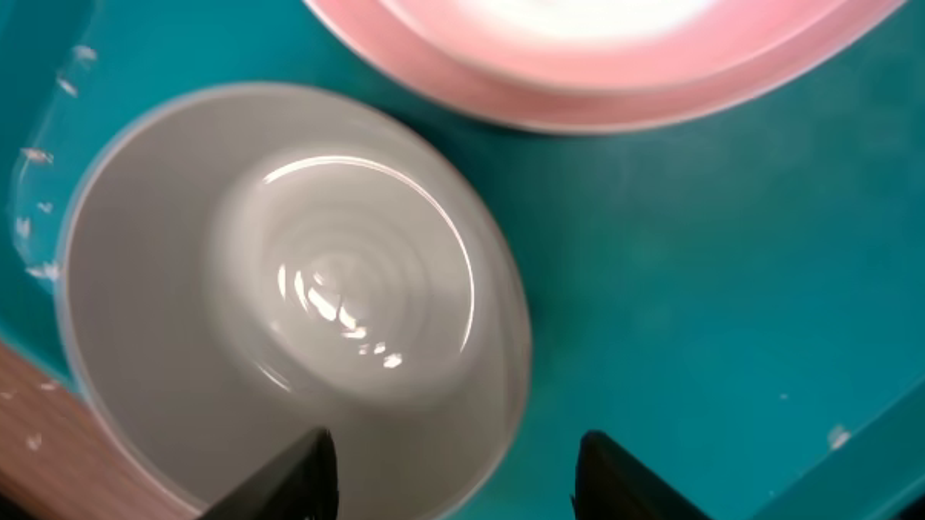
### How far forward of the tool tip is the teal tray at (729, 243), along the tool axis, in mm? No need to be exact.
65 mm

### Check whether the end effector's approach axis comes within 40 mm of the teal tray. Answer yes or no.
No

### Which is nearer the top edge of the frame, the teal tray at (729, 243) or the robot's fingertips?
The teal tray at (729, 243)

